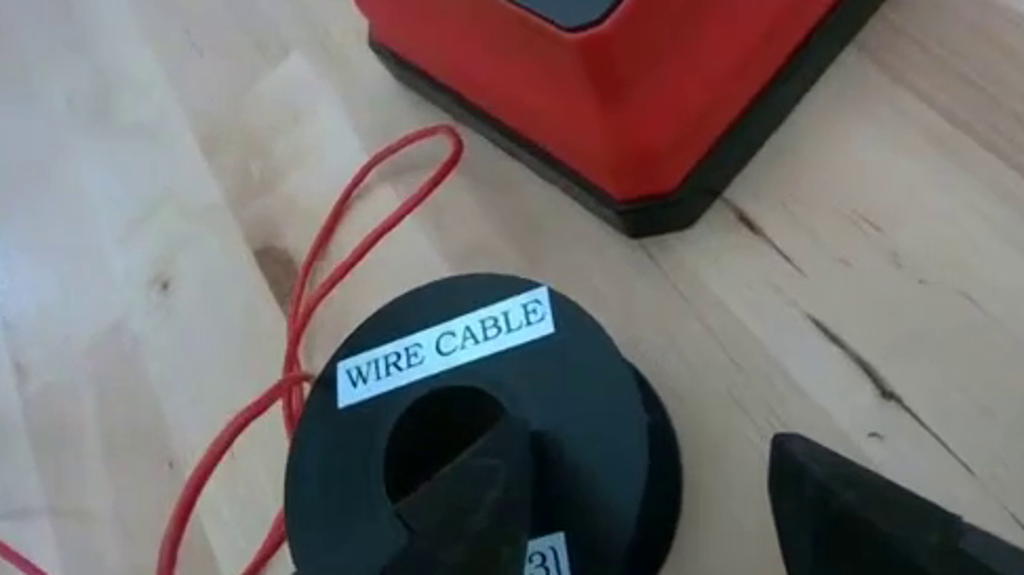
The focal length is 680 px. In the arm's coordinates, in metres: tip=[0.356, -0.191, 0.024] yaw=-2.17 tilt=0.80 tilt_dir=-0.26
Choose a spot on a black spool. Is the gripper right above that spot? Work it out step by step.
Black spool: at (557, 380)
Spot straight below the gripper: (658, 455)
Offset right in the image ~ -0.016 m
Offset up in the image ~ 0.012 m
Image right, in the arm's axes = (cos(yaw), sin(yaw)) = (cos(-2.17), sin(-2.17)) = (-0.564, -0.826)
Image up, in the arm's axes = (-sin(yaw), cos(yaw)) = (0.826, -0.564)
Move = offset right * image right + offset up * image up = -0.016 * (-0.564, -0.826) + 0.012 * (0.826, -0.564) = (0.019, 0.006) m
New position = tip + move = (0.356, -0.191) + (0.019, 0.006) = (0.375, -0.185) m
Distance to move = sqrt(0.019**2 + 0.006**2) = 0.01992 m
Lined up (within 0.02 m)? 0.01992 < 0.02, so yes
